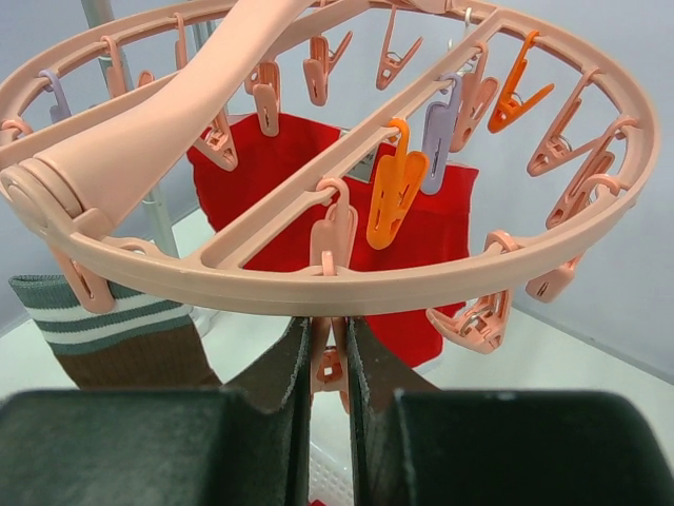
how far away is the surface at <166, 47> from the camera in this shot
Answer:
roughly 71 cm
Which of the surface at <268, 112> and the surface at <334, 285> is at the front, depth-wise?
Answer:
the surface at <334, 285>
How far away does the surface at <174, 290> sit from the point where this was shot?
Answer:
roughly 12 cm
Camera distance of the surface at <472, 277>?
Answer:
roughly 13 cm
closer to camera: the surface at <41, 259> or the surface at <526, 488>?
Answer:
the surface at <526, 488>
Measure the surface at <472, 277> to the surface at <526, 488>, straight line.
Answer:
roughly 10 cm
